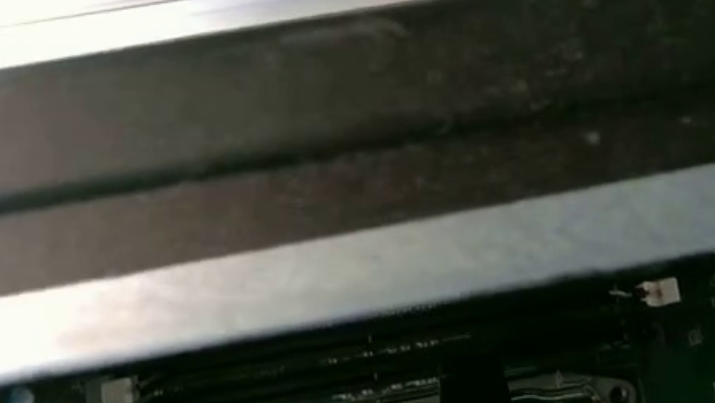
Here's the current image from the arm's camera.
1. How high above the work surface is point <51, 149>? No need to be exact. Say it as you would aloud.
Seven inches
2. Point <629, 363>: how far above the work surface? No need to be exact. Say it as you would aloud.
One inch
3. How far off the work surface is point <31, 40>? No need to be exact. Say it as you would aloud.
Zero inches
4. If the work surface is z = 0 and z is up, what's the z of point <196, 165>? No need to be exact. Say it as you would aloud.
Seven inches
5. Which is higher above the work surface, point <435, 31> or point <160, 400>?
Point <435, 31>
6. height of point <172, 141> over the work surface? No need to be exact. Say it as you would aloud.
Seven inches
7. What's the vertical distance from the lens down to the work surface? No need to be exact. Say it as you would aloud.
Eight inches
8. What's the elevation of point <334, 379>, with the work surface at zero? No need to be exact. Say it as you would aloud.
One inch
